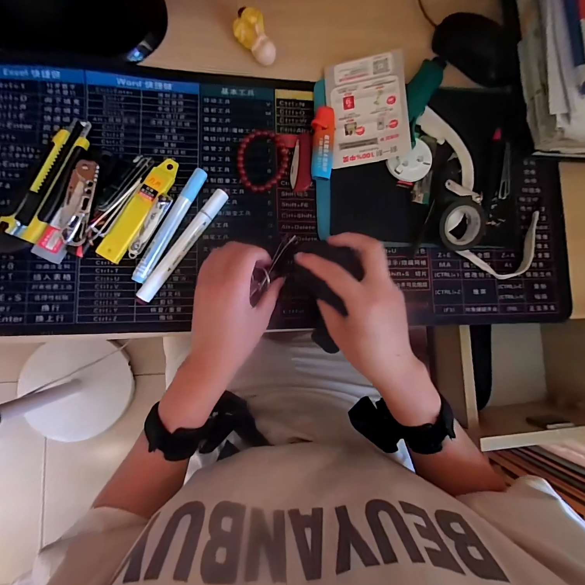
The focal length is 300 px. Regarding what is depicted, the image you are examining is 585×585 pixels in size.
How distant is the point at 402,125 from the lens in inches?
13.36

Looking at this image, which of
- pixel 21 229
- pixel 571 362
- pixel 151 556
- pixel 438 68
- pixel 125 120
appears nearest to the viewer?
pixel 151 556

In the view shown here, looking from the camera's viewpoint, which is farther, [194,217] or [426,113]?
[426,113]

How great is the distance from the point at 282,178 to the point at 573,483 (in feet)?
2.664

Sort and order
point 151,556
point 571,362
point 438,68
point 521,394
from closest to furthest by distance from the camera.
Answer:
point 151,556 < point 438,68 < point 571,362 < point 521,394

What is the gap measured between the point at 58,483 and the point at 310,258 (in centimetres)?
114.0

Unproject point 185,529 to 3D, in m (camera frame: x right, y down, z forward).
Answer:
(-0.076, 0.168, 0.215)

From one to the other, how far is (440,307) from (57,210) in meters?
0.434

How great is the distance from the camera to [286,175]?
35.1 cm

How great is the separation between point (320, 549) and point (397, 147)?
37.7cm

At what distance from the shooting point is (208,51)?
357 mm

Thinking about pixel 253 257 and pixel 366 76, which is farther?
pixel 366 76

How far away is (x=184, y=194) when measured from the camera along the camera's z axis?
326 millimetres

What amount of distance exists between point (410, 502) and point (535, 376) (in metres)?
0.441

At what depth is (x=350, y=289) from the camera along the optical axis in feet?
0.870

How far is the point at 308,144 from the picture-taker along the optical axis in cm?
35.7

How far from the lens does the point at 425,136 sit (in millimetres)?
368

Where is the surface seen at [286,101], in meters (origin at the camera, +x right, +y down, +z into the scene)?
(-0.008, -0.230, 0.364)

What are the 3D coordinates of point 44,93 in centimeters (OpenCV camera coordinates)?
(-26.8, -21.5, 32.7)

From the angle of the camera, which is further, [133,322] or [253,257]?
[133,322]

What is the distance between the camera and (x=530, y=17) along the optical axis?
0.355 metres

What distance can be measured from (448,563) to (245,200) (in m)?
0.354

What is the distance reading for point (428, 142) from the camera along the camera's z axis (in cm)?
36.5
